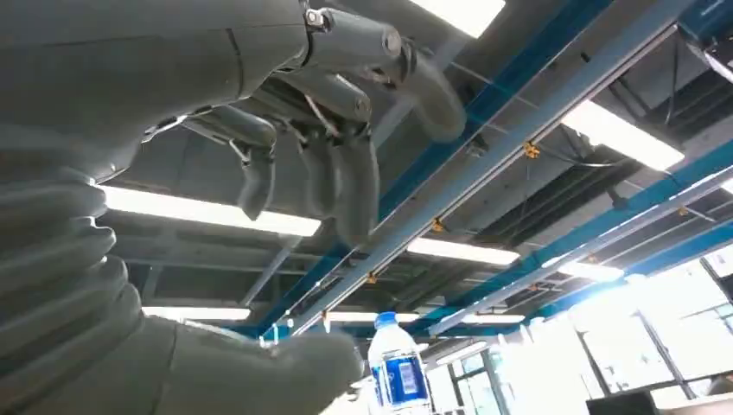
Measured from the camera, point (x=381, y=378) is 18 inches away.
